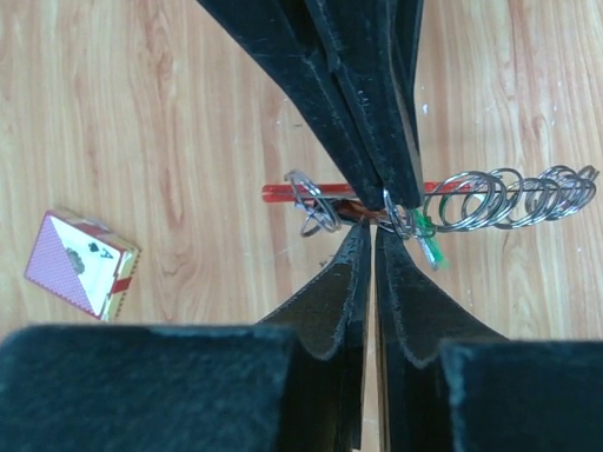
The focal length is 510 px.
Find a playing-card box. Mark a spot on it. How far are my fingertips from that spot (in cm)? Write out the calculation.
Where the fingertips would meet: at (373, 234), depth ≈ 14.9 cm
Playing-card box: at (83, 260), depth ≈ 43.3 cm
Ahead = object depth - fingertip depth = 43.3 - 14.9 = 28.4 cm
Right of the fingertips ≈ -25.1 cm
Down from the fingertips ≈ 5.7 cm
Straight-line distance = √(ahead² + right² + down²) = √(28.4² + (-25.1)² + 5.7²) = 38.3 cm
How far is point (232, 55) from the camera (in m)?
0.427
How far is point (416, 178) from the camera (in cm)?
11.4
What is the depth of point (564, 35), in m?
0.365
